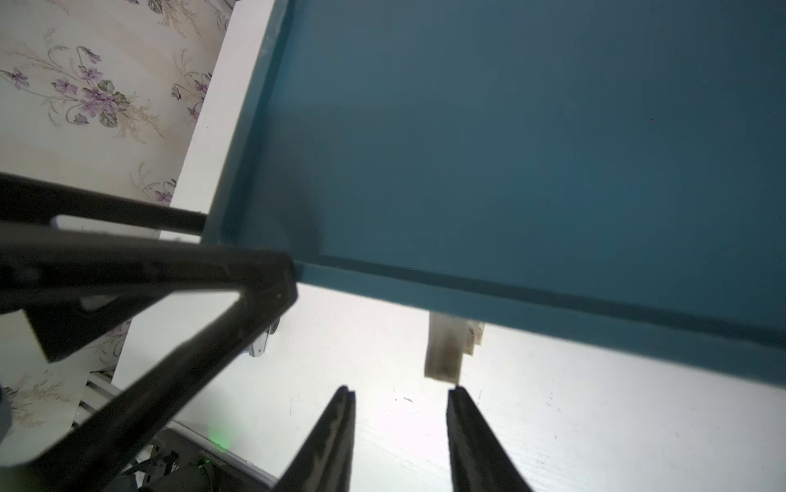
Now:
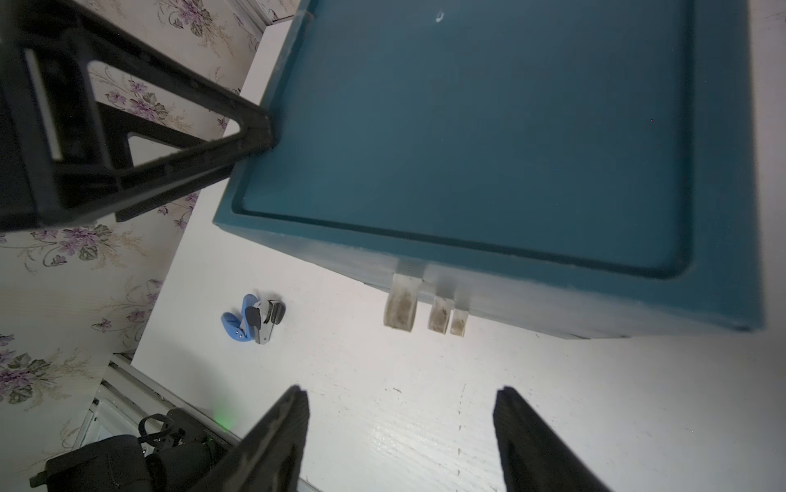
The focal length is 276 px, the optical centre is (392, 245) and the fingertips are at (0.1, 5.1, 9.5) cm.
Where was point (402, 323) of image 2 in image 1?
[448, 375]
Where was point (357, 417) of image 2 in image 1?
[367, 430]
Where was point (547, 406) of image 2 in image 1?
[568, 409]
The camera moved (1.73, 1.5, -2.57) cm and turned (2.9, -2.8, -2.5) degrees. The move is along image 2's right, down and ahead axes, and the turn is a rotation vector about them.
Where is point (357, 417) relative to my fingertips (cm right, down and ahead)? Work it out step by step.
Match in image 1: (367, 430)
Lens distortion: small
Without the rotation = (367, 430) rotated by (-2.9, 2.8, 2.5) degrees = (371, 449)
Parallax in y = 449 - 417 = 32 px
Pixels from centre = 449 - 245 = 204 px
Depth = (focal length * move down - pixels from centre * move ahead) / parallax = (276 * 1.5 - 204 * (-2.57)) / 32 = (414 - (-524.28)) / 32 = 938.28 / 32 = 29.3 cm
Right of the camera: about -3.7 cm
Down from the camera: about 17.1 cm
From the fingertips = (right, down, depth) - fingertips = (-3.7, 17.1, 29.3) - (0.1, 5.1, 9.5) = (-3.8, 12.0, 19.8) cm
Would the fingertips close on that exact spot? no
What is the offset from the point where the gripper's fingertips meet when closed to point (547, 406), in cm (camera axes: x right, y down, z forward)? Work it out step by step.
Match in image 1: (568, 409)
Lens distortion: small
Without the rotation = (568, 409) rotated by (-2.9, 2.8, 2.5) degrees = (586, 443)
Parallax in x = 586 - 547 = 39 px
Pixels from centre = 586 - 392 = 194 px
Depth = (focal length * move right - pixels from centre * move ahead) / parallax = (276 * 1.73 - 194 * (-2.57)) / 39 = (477.48 - (-498.58)) / 39 = 976.06 / 39 = 25.0 cm
Right of the camera: about 14.1 cm
Down from the camera: about 13.6 cm
From the fingertips = (right, down, depth) - fingertips = (14.1, 13.6, 25.0) - (0.1, 5.1, 9.5) = (14.0, 8.5, 15.5) cm
Would the fingertips close on that exact spot? no
